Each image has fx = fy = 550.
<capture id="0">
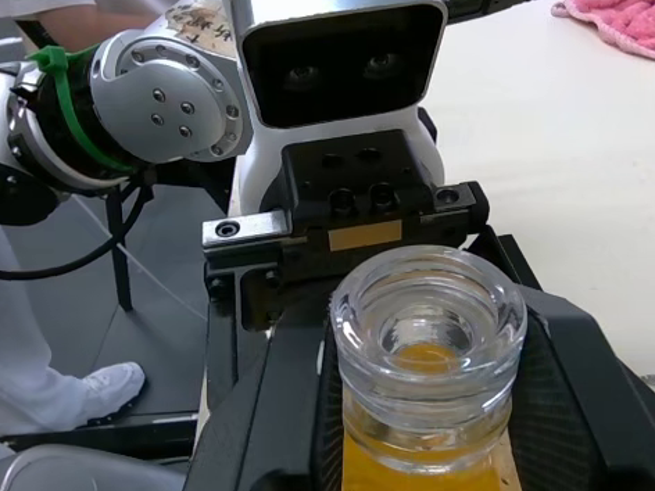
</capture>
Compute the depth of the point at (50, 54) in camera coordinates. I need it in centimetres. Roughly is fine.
24 centimeters.
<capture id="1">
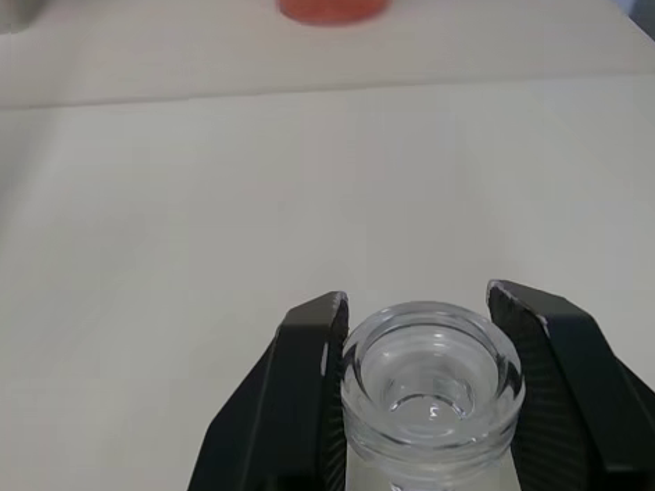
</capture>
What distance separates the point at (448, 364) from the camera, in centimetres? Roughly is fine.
9 centimeters.
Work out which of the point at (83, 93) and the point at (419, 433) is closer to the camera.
The point at (419, 433).
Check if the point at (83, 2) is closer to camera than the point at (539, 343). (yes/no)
No.
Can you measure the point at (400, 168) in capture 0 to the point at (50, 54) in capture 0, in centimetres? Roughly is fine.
18 centimeters.
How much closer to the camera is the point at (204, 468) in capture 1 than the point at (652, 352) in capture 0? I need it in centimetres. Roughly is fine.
18 centimeters.
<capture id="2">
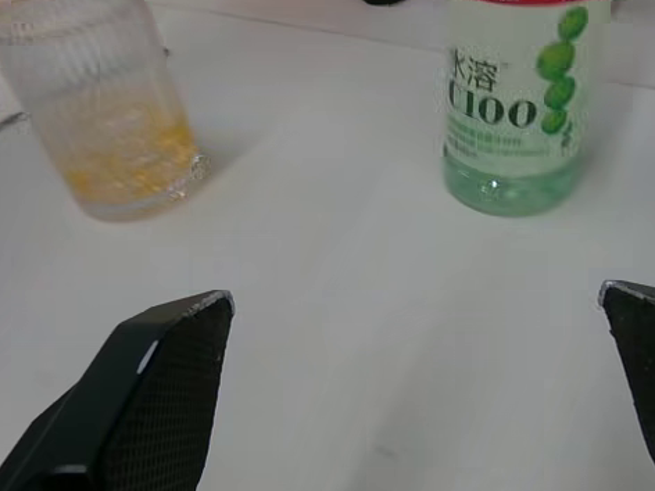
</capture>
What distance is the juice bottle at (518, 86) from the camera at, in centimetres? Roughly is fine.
20 centimeters.
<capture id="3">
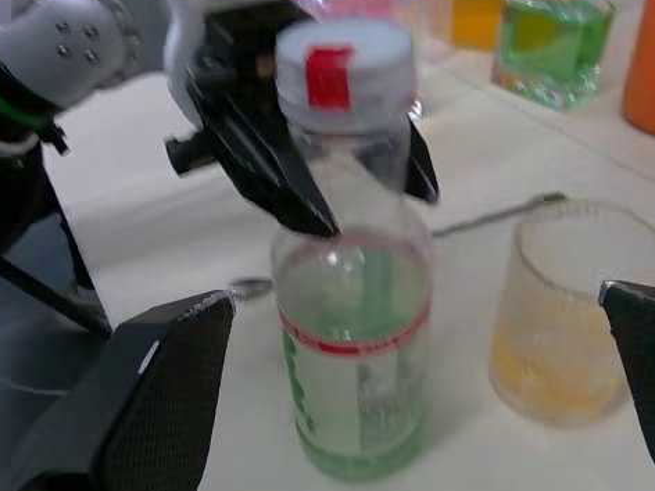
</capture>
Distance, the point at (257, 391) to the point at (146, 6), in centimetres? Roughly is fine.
19 centimeters.
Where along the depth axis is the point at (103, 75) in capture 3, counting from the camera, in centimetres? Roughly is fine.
27 centimeters.
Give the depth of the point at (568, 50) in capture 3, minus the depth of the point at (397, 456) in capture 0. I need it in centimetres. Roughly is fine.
39 centimeters.
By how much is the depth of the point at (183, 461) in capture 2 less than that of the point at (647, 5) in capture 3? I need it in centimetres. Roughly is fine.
34 centimeters.
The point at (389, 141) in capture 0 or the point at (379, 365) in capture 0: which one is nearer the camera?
The point at (379, 365) in capture 0.
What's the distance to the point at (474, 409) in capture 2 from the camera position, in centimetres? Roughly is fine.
18 centimeters.
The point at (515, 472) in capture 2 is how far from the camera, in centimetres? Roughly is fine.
16 centimeters.
